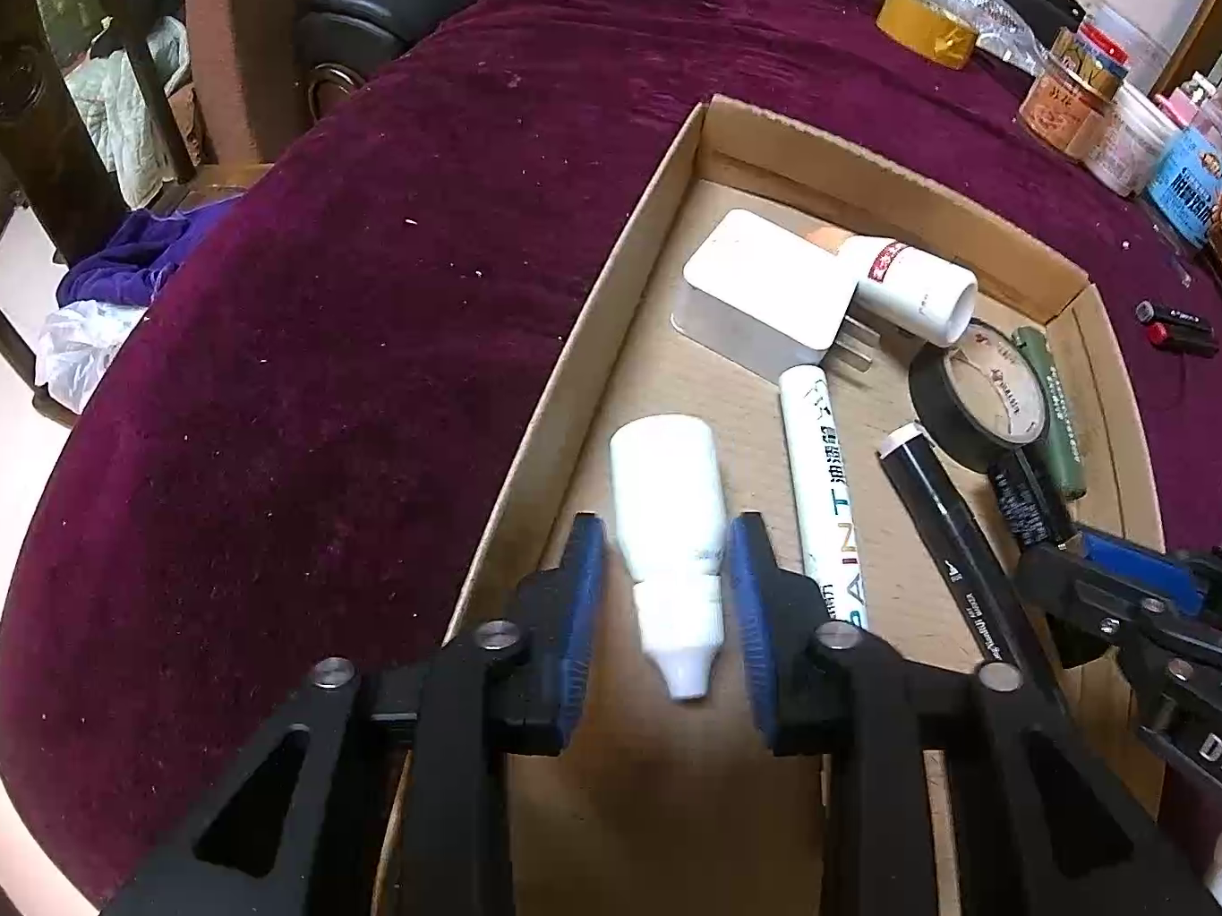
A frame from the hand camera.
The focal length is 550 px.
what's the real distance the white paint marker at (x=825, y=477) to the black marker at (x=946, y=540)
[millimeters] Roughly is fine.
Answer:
I get 44 millimeters.
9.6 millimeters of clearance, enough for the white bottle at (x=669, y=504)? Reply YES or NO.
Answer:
NO
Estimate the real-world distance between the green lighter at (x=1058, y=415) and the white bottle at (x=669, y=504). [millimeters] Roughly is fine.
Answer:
Straight line: 170 millimeters.
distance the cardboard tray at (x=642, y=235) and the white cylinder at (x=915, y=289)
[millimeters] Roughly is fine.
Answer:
87 millimeters
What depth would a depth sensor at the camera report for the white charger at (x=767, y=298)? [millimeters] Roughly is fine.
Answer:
The white charger at (x=767, y=298) sits about 159 millimeters away.
